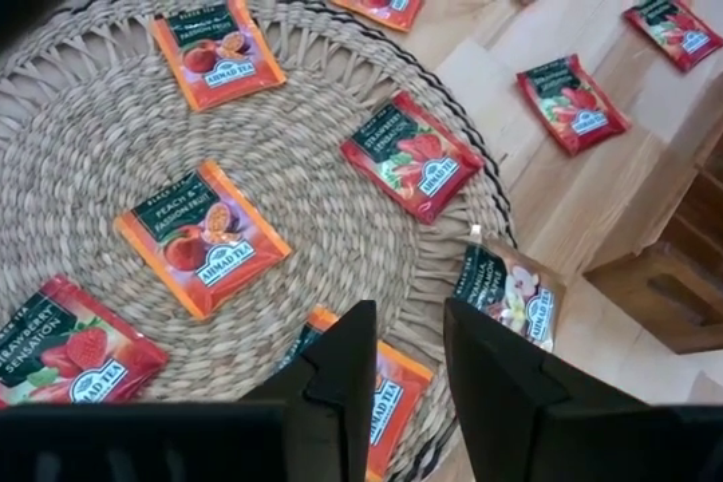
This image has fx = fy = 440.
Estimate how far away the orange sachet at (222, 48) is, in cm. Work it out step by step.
True size ≈ 6.5 cm
Edges: (173, 73), (258, 30)
Size in pixels = √((258 - 173)² + (73 - 30)²) = 95 px
Distance from the camera = focal length · true size / size in pixels = 440 · 6.5 / 95 = 30.1 cm
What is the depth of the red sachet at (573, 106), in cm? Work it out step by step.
True size ≈ 7.5 cm
Edges: (541, 65), (600, 141)
Size in pixels = √((600 - 541)² + (141 - 65)²) = 96 px
Distance from the camera = focal length · true size / size in pixels = 440 · 7.5 / 96 = 34.4 cm
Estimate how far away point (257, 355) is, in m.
0.23
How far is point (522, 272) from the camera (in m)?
0.26
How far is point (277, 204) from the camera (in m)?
0.26
